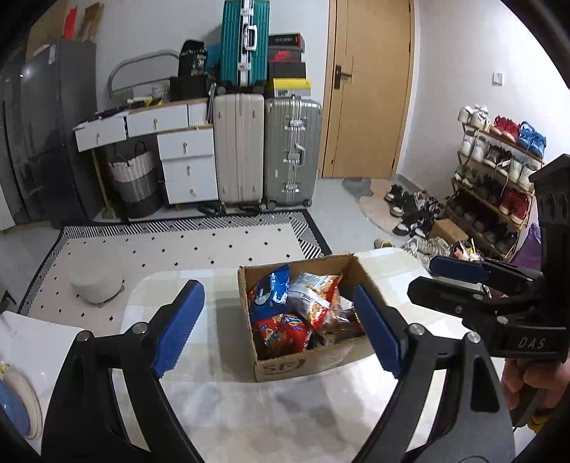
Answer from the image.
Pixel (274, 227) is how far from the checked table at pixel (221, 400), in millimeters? That's roughly 1280 millimeters.
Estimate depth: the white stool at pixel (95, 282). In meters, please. About 0.970 meters.
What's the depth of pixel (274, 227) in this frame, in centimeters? Roughly 151.7 centimeters from the viewpoint.
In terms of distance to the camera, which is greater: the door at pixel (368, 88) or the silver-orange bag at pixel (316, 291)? Probably the door.
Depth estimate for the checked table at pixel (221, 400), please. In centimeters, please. It's 27.7 centimeters away.
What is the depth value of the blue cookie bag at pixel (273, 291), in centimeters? That's 33.0 centimeters.
